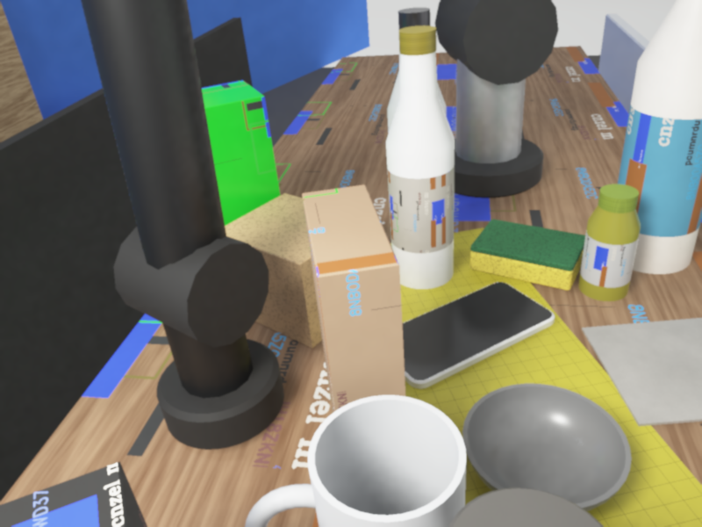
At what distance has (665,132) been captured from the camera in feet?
1.62

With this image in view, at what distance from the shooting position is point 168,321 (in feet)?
1.22

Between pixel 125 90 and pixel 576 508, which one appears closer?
pixel 576 508

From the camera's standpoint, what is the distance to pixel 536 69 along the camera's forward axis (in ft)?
2.16

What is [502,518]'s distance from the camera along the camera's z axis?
0.751 feet

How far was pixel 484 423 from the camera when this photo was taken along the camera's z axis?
39.8 cm

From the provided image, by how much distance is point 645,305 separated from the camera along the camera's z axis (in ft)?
1.71

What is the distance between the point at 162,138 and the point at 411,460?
219mm

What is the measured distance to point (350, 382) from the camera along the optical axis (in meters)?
0.31

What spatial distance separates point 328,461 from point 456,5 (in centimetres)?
55.1

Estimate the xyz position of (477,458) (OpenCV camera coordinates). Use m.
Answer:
(0.081, 0.124, 0.375)

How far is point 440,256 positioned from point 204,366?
25.1 centimetres

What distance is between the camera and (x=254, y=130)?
0.54 metres

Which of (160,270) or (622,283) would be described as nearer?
(160,270)

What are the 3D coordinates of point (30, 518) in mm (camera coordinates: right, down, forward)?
(-107, 85, 196)

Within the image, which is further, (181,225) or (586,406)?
(586,406)

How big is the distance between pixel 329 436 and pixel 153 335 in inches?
12.17
